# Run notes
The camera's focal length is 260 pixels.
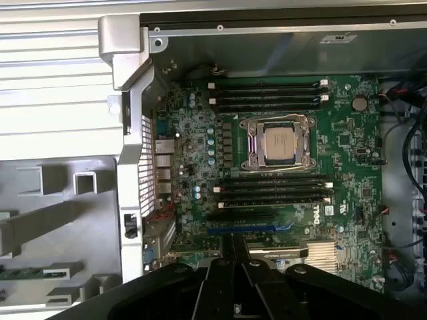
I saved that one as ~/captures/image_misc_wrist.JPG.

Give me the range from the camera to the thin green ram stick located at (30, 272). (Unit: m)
0.361

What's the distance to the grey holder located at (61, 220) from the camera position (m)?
0.340

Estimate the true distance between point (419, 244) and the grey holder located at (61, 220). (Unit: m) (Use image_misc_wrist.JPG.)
0.481

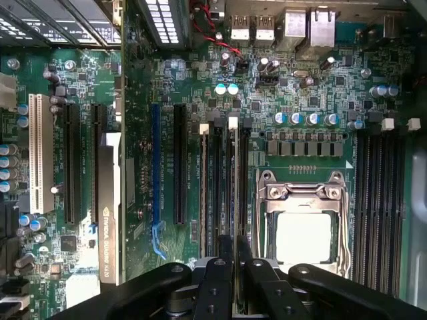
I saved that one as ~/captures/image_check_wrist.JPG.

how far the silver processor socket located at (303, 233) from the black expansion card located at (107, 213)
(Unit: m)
0.144

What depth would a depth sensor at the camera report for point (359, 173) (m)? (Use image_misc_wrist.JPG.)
0.357

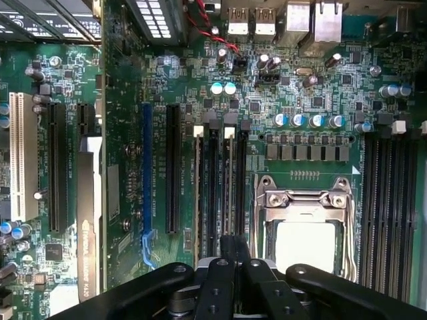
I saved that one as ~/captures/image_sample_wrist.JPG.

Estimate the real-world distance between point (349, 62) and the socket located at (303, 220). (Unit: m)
0.119

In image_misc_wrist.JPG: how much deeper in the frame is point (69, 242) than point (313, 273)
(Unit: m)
0.275

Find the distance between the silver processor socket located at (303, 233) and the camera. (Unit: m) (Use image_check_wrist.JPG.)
0.202

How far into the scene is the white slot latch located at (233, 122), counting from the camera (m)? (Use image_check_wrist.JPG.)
0.185

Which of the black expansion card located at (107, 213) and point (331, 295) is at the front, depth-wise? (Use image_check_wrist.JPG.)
point (331, 295)

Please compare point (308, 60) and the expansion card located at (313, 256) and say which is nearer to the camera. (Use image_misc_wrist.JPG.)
point (308, 60)

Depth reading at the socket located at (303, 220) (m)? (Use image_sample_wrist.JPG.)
0.188

